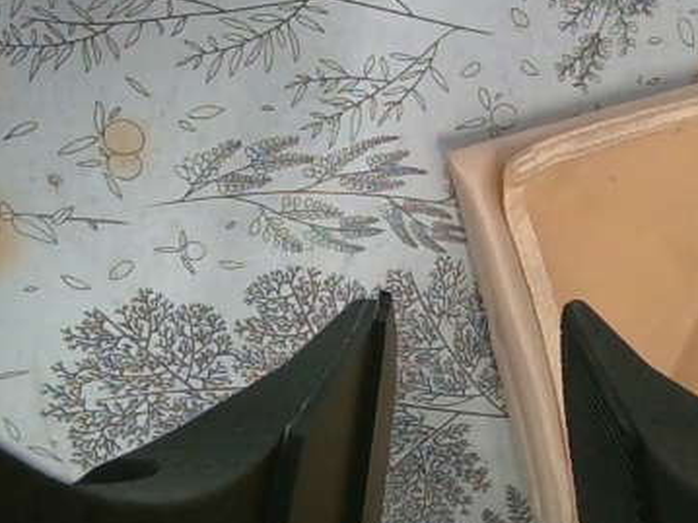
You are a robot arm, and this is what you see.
Comparing pixel (67, 137) with pixel (413, 440), the nearer to the camera is pixel (67, 137).
In the depth comparison of pixel (321, 467) and pixel (109, 90), the closer one is pixel (321, 467).
Comparing pixel (335, 510) and pixel (189, 14), the smaller distance from the camera belongs to pixel (335, 510).
Between pixel (109, 90) and pixel (578, 12), the distance is 13.2 centimetres.
From where the picture was taken, pixel (578, 12) is about 23.7 centimetres away.
Going straight from pixel (335, 510) to pixel (321, 467) covers 1.0 centimetres.
